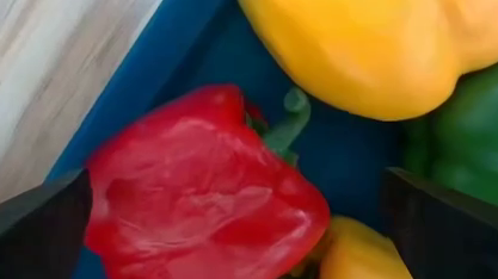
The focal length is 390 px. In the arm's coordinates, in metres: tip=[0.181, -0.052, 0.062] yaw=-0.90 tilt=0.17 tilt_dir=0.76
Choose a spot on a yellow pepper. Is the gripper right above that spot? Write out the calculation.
Yellow pepper: at (387, 4)
Going straight down, the gripper lands at: (233, 179)
Gap right in the image ~ 0.040 m
Gap up in the image ~ 0.050 m
Image right, in the arm's axes = (cos(yaw), sin(yaw)) = (cos(-0.90), sin(-0.90)) = (0.622, -0.783)
Image up, in the arm's axes = (-sin(yaw), cos(yaw)) = (0.783, 0.622)
Move = gap right * image right + gap up * image up = 0.040 * (0.622, -0.783) + 0.050 * (0.783, 0.622) = (0.064, 0.000) m
New position = tip + move = (0.181, -0.052) + (0.064, 0.000) = (0.245, -0.052) m
Distance to move = sqrt(0.064**2 + 0.000**2) = 0.064 m
Lined up (within 0.02 m)? 0.064 >= 0.02, so no
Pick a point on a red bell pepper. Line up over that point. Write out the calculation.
Red bell pepper: at (196, 215)
Going straight down, the gripper lands at: (233, 179)
Gap right in the image ~ -0.012 m
Gap up in the image ~ -0.011 m
Image right, in the arm's axes = (cos(yaw), sin(yaw)) = (cos(-0.90), sin(-0.90)) = (0.622, -0.783)
Image up, in the arm's axes = (-sin(yaw), cos(yaw)) = (0.783, 0.622)
Move = gap right * image right + gap up * image up = -0.012 * (0.622, -0.783) + (-0.011) * (0.783, 0.622) = (-0.016, 0.003) m
New position = tip + move = (0.181, -0.052) + (-0.016, 0.003) = (0.165, -0.049) m
Distance to move = sqrt((-0.016)**2 + 0.003**2) = 0.016 m
Lined up already (within 0.02 m)? 0.016 < 0.02, so yes
